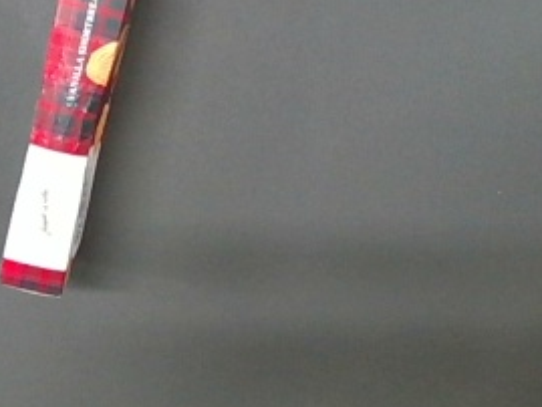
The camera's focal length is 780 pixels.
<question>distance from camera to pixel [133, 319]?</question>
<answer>22.2 in.</answer>
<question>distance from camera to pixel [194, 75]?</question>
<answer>21.3 in.</answer>
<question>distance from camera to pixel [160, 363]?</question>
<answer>22.6 in.</answer>
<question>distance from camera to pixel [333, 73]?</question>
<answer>22.0 in.</answer>
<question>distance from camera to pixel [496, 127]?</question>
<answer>23.1 in.</answer>
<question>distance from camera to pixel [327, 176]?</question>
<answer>22.5 in.</answer>
